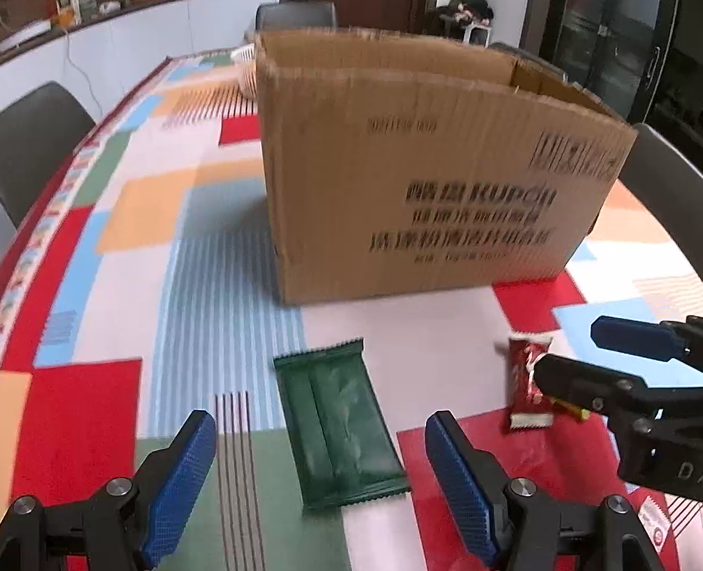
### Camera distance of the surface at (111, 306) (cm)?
22.4

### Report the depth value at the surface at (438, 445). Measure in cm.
10.1

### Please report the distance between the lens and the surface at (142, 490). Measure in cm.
6.6

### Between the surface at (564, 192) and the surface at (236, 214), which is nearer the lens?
surface at (564, 192)

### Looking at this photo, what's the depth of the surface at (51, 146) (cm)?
55.5

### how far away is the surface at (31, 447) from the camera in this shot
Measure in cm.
14.1

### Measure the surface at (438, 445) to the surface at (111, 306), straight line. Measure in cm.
24.3

